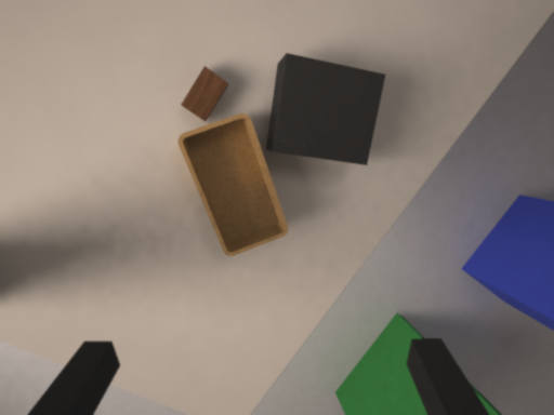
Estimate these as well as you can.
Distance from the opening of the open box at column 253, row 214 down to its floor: 3.8cm
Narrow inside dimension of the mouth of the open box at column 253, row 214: 7.3cm
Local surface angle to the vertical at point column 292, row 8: 90 deg
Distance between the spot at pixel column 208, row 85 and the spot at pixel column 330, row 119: 14.1cm
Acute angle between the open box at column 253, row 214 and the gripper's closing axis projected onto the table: 73 deg
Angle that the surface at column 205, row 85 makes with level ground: 0 deg
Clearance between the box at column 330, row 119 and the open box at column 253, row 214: 1.0cm
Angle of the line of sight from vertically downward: 17 deg
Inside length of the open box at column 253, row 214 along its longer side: 14.1cm
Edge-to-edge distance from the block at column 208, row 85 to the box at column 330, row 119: 5.5cm
